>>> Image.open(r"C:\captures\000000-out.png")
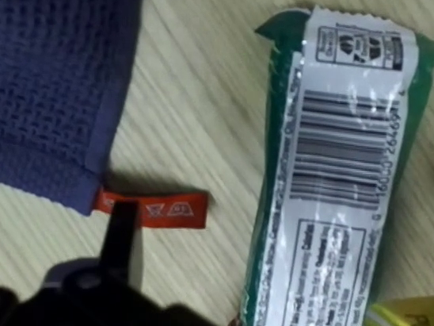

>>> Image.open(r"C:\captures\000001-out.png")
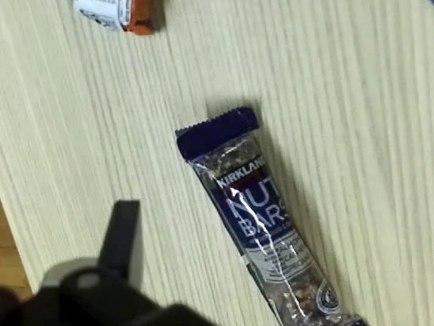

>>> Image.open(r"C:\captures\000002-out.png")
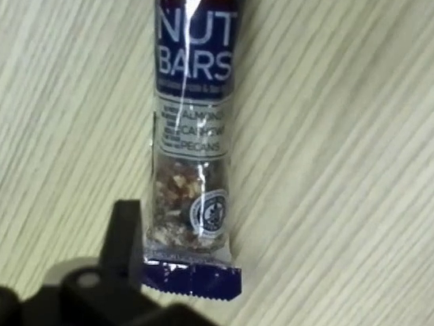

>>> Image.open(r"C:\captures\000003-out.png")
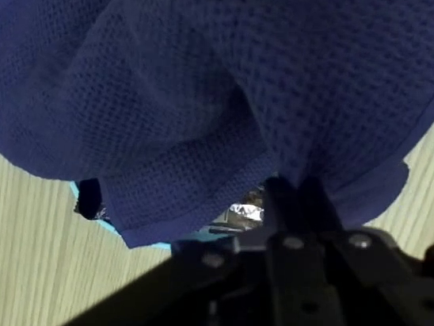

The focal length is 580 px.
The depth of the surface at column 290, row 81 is 16.1 centimetres.
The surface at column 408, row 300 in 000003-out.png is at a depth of 10.0 centimetres.
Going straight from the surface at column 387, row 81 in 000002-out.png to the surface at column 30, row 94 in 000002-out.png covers 15.0 centimetres.
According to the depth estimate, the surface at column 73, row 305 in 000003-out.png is 42.8 centimetres from the camera.
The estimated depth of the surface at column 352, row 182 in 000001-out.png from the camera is 31.9 centimetres.
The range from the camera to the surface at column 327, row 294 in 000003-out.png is 10.2 centimetres.
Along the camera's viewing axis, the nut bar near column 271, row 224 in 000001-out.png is 31.7 centimetres out.
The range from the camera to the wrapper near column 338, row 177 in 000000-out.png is 16.6 centimetres.
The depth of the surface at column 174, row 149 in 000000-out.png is 19.9 centimetres.
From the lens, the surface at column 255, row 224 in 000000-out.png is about 18.9 centimetres away.
